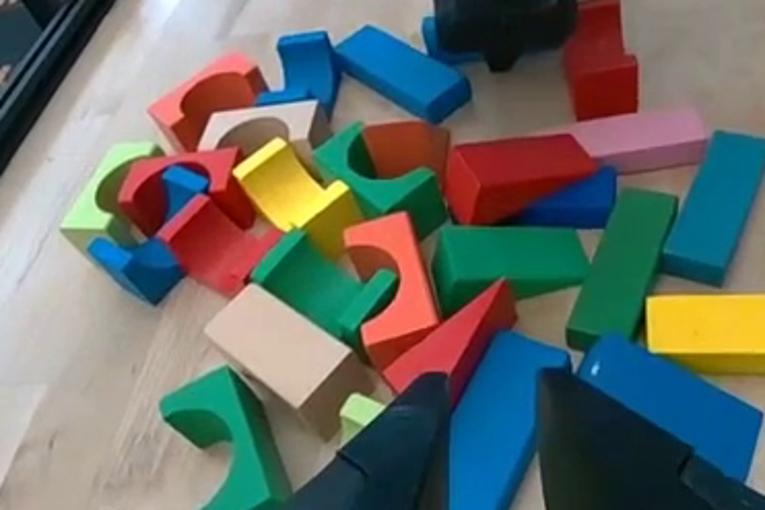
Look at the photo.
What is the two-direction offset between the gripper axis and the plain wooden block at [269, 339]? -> 7.3 centimetres to the left, 4.8 centimetres down
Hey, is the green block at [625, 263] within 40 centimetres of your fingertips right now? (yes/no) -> Yes
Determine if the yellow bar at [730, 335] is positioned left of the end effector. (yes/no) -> No
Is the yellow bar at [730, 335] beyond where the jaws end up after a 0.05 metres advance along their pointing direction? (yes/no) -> Yes
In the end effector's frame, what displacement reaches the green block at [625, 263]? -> 6.4 centimetres to the right, 2.2 centimetres down, 15.2 centimetres forward
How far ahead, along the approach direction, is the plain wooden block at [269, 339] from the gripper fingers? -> 13.8 centimetres
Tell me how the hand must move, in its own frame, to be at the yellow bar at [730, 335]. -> 9.3 centimetres to the right, 3.7 centimetres down, 11.7 centimetres forward
